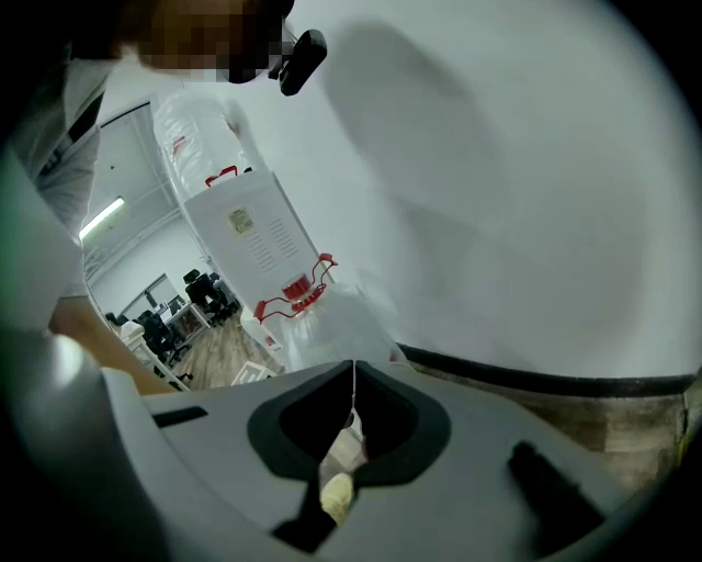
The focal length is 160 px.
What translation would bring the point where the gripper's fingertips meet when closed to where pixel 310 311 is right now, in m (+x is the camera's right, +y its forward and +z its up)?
(-0.077, 0.215, -0.007)

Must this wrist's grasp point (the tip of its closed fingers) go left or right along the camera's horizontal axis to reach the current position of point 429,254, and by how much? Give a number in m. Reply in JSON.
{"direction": "right", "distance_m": 0.157}

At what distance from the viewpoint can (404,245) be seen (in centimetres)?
33.4

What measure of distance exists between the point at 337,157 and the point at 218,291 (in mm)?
3574

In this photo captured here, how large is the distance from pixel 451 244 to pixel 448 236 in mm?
16

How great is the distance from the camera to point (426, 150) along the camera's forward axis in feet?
0.657

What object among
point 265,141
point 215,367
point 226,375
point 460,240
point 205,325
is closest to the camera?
point 460,240

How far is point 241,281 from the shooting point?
16.29 inches

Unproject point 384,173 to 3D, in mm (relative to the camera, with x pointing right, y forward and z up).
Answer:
(56, 265, 193)

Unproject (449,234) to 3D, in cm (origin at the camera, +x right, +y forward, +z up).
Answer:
(16.6, 25.9, 8.1)

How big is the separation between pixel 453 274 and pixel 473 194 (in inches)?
6.06

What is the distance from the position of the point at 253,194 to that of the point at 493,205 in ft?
1.862

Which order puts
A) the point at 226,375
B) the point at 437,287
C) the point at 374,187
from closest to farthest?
the point at 374,187, the point at 437,287, the point at 226,375

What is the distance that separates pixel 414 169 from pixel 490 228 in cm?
15.3

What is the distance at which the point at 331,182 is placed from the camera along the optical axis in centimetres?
34.7

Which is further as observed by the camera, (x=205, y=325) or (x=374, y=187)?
(x=205, y=325)

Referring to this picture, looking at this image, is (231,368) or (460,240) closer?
(460,240)

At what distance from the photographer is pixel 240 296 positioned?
41.5 cm

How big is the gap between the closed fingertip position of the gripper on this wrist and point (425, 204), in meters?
0.269

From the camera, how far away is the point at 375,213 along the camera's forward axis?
32.9 cm

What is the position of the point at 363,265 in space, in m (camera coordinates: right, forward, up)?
(0.029, 0.453, 0.045)

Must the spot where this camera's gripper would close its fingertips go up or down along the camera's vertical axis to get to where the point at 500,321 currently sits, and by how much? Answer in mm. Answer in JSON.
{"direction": "down", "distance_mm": 30}

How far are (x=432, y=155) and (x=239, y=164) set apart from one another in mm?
575

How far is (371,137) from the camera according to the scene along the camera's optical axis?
0.234m

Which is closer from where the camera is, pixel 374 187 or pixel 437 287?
pixel 374 187

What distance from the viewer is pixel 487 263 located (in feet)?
0.786

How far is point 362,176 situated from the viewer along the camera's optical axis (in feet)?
0.961
